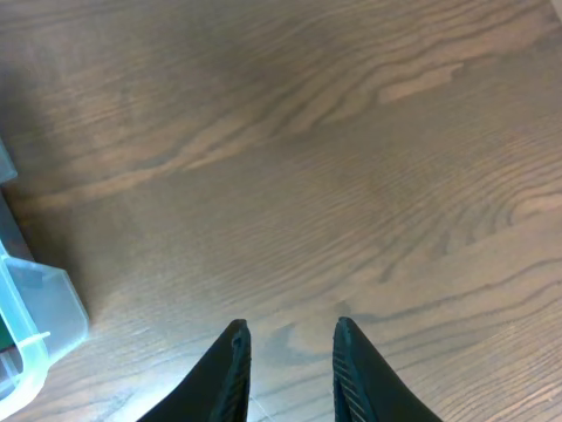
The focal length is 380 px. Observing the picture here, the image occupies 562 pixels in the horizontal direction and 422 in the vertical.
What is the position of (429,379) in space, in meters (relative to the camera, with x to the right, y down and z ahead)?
(0.152, 0.172, 0.384)

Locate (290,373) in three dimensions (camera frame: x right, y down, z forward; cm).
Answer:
(1.0, 15.8, 37.0)

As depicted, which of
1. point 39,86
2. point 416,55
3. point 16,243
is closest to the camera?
point 16,243

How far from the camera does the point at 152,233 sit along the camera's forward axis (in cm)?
37.6

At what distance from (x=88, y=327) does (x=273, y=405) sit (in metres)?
0.19

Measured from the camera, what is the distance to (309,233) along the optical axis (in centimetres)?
39.2

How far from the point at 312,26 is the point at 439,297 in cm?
33.1

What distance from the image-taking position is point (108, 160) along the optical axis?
0.38m

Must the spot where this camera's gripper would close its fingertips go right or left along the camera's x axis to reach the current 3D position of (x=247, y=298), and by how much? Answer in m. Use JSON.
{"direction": "left", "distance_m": 0.035}

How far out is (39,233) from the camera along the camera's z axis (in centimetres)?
36.4

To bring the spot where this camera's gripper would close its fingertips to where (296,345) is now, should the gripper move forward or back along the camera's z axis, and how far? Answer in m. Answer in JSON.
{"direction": "forward", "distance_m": 0.280}

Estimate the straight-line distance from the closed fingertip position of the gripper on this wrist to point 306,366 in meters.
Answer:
0.30

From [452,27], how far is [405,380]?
40.9cm

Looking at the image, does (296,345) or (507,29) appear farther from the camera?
(507,29)

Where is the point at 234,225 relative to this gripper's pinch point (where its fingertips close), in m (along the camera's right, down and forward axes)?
(-0.049, -0.020, 0.291)

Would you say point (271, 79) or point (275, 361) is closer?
point (275, 361)

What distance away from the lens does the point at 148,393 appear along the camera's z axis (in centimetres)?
35.4

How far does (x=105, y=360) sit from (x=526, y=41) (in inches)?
23.37

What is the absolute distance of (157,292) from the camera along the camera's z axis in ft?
1.21

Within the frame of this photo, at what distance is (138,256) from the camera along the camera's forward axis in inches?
14.62

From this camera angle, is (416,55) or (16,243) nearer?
(16,243)

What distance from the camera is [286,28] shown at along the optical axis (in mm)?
425

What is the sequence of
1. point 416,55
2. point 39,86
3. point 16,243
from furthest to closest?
1. point 416,55
2. point 39,86
3. point 16,243

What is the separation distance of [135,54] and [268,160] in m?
0.18

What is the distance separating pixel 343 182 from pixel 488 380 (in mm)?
258

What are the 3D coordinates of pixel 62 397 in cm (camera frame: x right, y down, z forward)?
(-19.6, 16.8, 34.5)

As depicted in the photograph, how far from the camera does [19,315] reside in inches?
8.84
